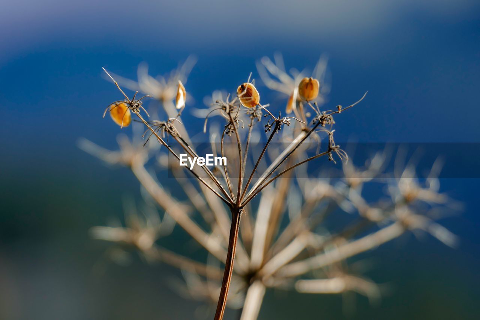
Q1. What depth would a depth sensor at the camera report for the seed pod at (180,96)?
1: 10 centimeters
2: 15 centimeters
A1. 2

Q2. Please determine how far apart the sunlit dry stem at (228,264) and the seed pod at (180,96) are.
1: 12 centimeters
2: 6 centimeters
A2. 2

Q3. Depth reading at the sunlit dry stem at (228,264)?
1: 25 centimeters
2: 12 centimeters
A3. 2

